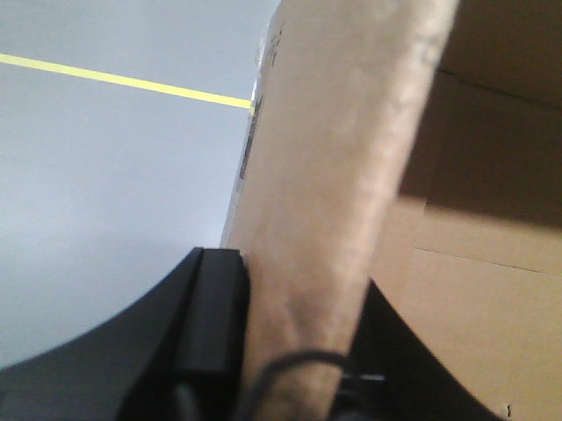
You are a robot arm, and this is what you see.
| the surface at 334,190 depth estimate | 2.6 inches. |
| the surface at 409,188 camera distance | 13.0 inches. |
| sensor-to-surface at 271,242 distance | 3.3 inches. |
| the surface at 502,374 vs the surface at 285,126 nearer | The surface at 285,126. |
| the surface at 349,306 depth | 2.4 inches. |
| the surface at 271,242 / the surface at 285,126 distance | 1.2 inches. |
